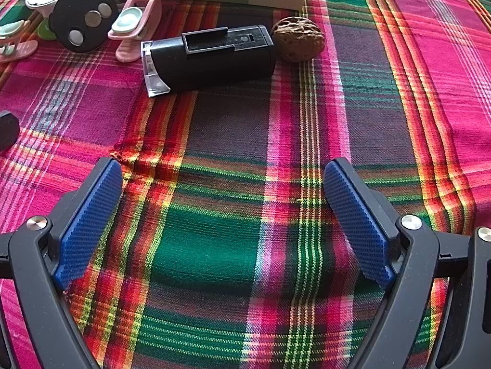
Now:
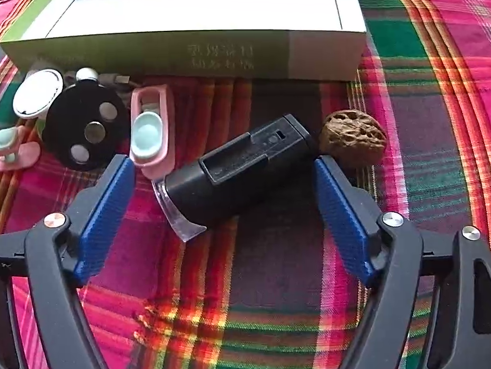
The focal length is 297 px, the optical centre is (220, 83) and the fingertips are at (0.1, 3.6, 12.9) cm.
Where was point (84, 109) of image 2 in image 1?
[86, 5]
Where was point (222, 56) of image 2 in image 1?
out of view
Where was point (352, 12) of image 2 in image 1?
out of view
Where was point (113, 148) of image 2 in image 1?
[103, 39]
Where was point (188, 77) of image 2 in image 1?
out of view
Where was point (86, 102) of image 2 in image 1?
out of view
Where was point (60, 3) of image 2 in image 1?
out of view
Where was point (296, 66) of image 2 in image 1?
out of view
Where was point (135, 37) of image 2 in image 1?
out of view
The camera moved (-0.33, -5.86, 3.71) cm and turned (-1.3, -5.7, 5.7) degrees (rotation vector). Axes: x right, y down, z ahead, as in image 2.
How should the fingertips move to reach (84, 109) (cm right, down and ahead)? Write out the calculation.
Match in image 1: (86, 5)
Lens distortion: too large to triangulate
Estimated depth ≈ 13.7 cm
Right of the camera ≈ -6.8 cm
Down from the camera ≈ 1.3 cm
From the fingertips = (right, down, depth) − fingertips = (-6.8, 1.3, 13.7) − (0.1, 3.6, 12.9) = (-6.9, -2.3, 0.8) cm
Would closing now pinch that exact spot? no
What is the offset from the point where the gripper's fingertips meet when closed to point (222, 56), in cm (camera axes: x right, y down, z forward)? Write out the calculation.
Match in image 1: out of view, so can't triangulate
Estimated depth ≈ 15.0 cm
Right of the camera = (x − centre x) × depth / focal length = (222 − 220) × 15.0 / 297 = 0.1 cm
Down from the camera = (y − centre y) × depth / focal length = (56 − 83) × 15.0 / 297 = -1.4 cm
From the fingertips = (right, down, depth) − fingertips = (0.1, -1.4, 15.0) − (0.1, 3.6, 12.9) = (0.0, -5.0, 2.1) cm
Would closing now pinch that exact spot? no
